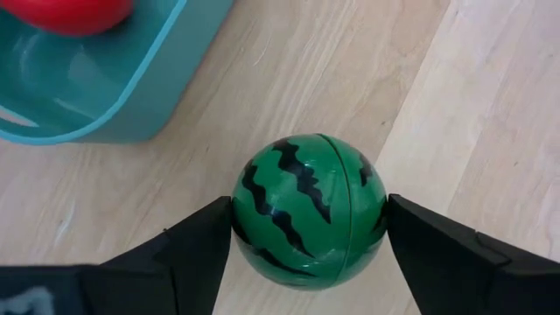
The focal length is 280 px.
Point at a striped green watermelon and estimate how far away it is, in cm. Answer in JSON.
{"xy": [308, 210], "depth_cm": 8.7}
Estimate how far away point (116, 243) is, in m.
0.138
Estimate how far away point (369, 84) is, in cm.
15.6
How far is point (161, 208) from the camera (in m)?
0.142
